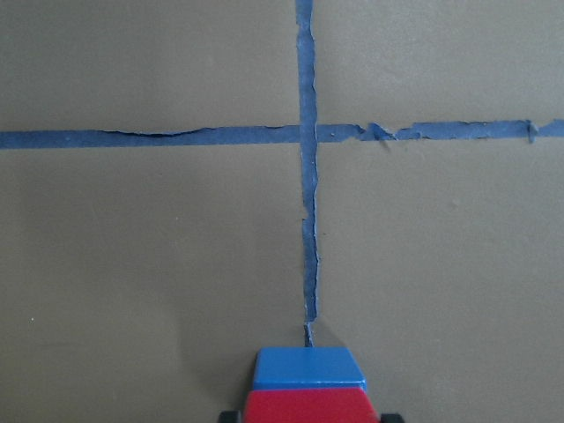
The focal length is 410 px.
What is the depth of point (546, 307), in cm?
22.9
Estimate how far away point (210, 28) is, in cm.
23.1
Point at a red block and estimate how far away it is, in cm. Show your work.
Position in the image: (328, 404)
Edge pixels: (246, 405), (371, 405)
Span in the image = 371 − 246 = 125 px
Actual span ≈ 5.1 cm
Depth = focal length × actual span ÷ span in the image = 410 × 5.1 ÷ 125 = 16.7 cm
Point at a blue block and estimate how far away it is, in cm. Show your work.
Position in the image: (320, 374)
Edge pixels: (256, 367), (360, 369)
Span in the image = √((360 − 256)² + (369 − 367)²) = 104 px
Actual span ≈ 5.0 cm
Depth = focal length × actual span ÷ span in the image = 410 × 5.0 ÷ 104 = 19.7 cm
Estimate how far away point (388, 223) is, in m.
0.229
